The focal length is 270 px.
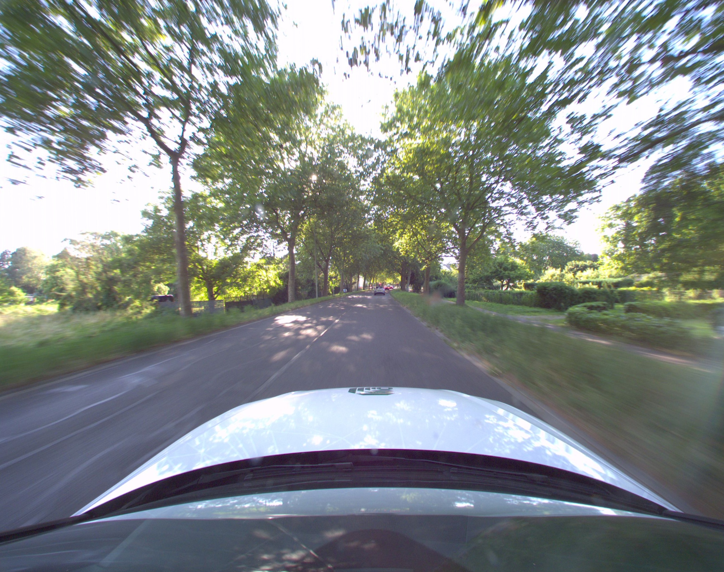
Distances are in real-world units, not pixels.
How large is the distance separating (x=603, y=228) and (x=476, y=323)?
5149 centimetres

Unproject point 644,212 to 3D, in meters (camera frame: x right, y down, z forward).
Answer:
(10.74, -2.75, 10.48)

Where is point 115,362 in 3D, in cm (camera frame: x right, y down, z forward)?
(-515, 158, 553)

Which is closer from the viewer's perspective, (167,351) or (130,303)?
(167,351)

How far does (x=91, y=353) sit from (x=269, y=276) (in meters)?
26.5

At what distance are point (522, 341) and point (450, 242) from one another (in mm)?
23051

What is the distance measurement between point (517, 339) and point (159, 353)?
797 cm

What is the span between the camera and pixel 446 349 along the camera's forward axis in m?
6.39

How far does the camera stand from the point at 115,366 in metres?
5.36

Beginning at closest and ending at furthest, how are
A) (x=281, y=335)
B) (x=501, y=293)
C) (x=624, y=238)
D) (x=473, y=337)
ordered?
(x=473, y=337), (x=281, y=335), (x=624, y=238), (x=501, y=293)

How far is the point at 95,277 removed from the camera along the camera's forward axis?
22151 millimetres

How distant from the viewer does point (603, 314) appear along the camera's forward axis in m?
13.7

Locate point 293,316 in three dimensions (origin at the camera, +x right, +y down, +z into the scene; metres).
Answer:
(-3.86, 1.63, 14.13)

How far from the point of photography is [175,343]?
7412 millimetres

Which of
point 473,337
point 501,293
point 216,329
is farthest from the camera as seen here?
point 501,293

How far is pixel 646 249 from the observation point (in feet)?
39.4

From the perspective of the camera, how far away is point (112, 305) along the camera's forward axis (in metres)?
23.2

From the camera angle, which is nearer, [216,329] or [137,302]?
[216,329]

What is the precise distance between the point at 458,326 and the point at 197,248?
34.7 m

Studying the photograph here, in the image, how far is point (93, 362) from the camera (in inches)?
214

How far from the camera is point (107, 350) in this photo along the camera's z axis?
18.8 feet

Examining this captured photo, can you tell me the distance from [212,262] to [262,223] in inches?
395

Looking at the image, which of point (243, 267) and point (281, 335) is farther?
point (243, 267)
